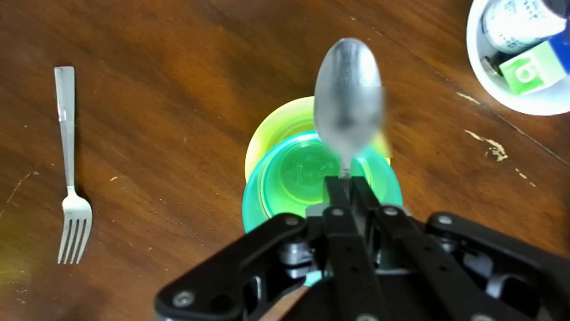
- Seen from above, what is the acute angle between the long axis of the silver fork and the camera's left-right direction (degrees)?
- 87°
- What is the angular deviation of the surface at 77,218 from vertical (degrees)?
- 86°
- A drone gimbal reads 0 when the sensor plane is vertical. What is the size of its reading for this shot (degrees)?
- 84°
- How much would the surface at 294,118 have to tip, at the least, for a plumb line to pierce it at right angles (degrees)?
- 34°
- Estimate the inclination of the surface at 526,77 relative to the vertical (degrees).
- 16°
